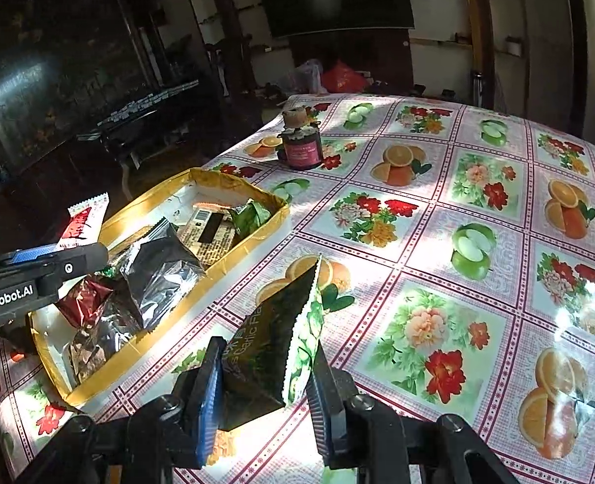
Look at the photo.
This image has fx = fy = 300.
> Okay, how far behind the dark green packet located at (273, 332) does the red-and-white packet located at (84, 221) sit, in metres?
0.083
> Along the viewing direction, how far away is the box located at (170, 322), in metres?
0.235
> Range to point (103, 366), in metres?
0.190
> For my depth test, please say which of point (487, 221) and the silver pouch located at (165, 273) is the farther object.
point (487, 221)
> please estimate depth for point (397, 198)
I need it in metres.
0.355
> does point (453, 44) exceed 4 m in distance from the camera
no
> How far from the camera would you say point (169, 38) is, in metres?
2.663
